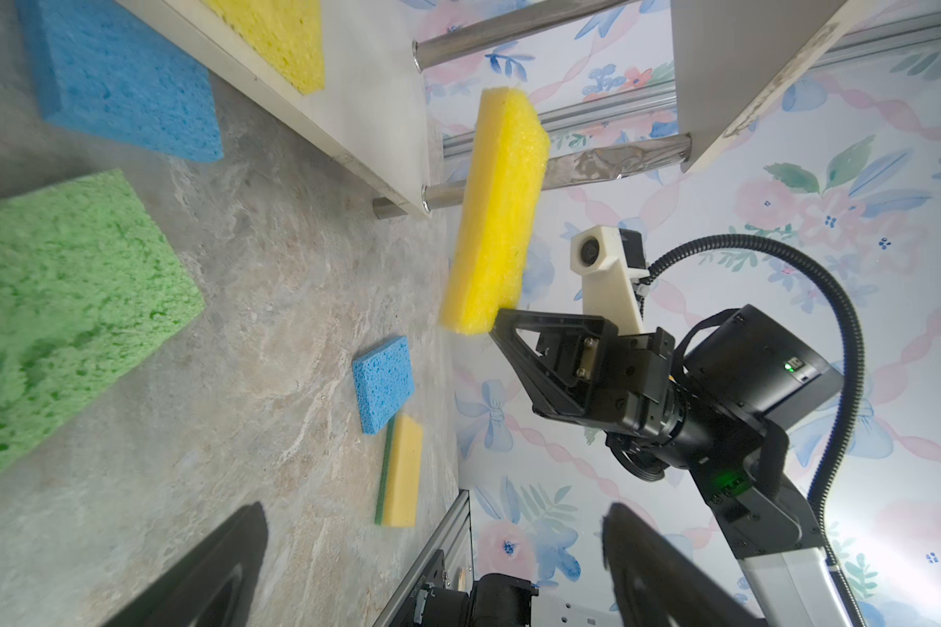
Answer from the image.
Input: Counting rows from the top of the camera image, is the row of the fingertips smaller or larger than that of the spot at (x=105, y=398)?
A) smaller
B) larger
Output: B
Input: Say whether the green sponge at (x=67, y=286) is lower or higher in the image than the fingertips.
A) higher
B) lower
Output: A
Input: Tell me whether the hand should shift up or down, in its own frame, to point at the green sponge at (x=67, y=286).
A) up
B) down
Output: A
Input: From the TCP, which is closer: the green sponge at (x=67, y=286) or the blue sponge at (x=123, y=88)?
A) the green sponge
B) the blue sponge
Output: A
